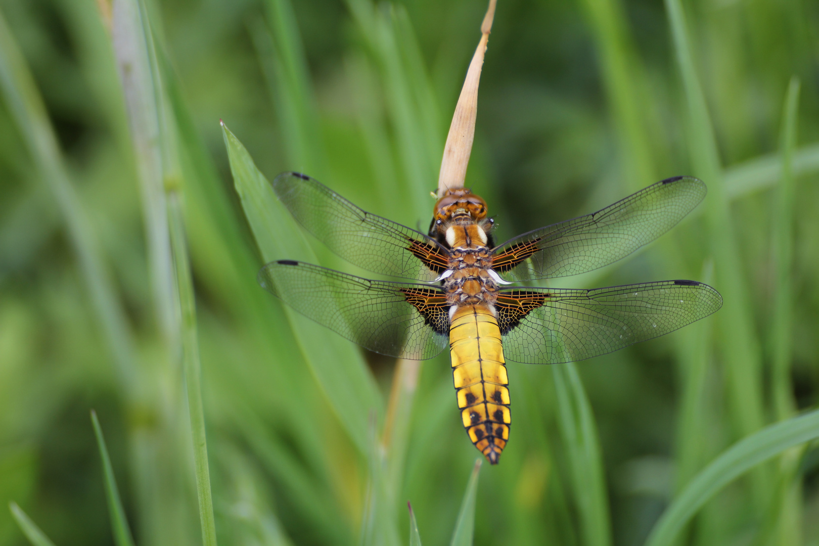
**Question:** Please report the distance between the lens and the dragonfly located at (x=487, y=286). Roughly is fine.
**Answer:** 110mm.

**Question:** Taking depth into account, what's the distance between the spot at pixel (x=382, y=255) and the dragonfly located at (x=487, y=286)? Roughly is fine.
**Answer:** 18mm.

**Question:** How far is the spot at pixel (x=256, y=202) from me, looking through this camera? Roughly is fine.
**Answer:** 90mm.

